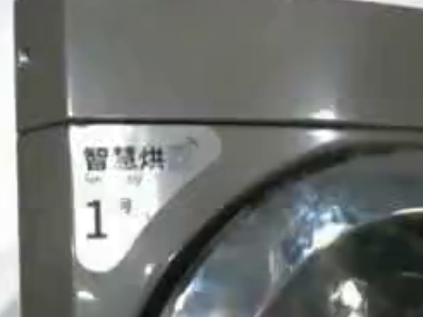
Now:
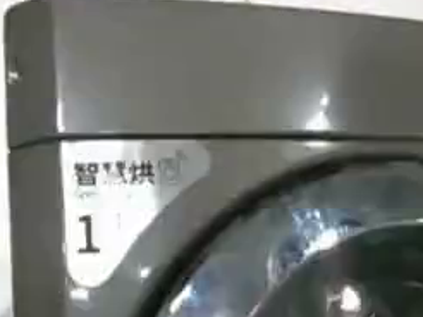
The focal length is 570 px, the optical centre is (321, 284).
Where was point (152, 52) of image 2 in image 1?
[163, 37]
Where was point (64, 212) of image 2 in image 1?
[73, 197]
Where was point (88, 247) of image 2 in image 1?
[97, 232]
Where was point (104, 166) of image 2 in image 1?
[114, 151]
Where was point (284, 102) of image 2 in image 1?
[294, 90]
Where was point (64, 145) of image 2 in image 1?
[74, 129]
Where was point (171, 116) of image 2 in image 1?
[181, 102]
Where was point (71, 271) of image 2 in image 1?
[79, 256]
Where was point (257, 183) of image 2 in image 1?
[268, 171]
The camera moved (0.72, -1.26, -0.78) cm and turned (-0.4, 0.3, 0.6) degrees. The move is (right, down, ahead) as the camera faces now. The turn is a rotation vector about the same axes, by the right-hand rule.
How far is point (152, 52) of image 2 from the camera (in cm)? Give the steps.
In image 1: (163, 37)
Lens distortion: small
Corrected for the turn = (163, 37) rotated by (0.4, -0.3, -0.6) degrees = (157, 34)
Disparity in y = 34 - 52 = -18 px
Pixels from centre = 34 - 284 = -250 px
Depth = (focal length × move down - pixels from centre × move ahead) / disparity = (570 × (-1.26) - (-250) × (-0.78)) / (-18) = (-718.2 - 195) / (-18) = -913.2 / (-18) = 50.7 cm
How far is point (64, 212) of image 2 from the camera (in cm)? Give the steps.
In image 1: (73, 197)
Lens distortion: small
Corrected for the turn = (73, 197) rotated by (0.4, -0.3, -0.6) degrees = (68, 195)
Disparity in y = 195 - 212 = -17 px
Pixels from centre = 195 - 284 = -89 px
Depth = (focal length × move down - pixels from centre × move ahead) / disparity = (570 × (-1.26) - (-89) × (-0.78)) / (-17) = (-718.2 - 69.42) / (-17) = -787.62 / (-17) = 46.3 cm
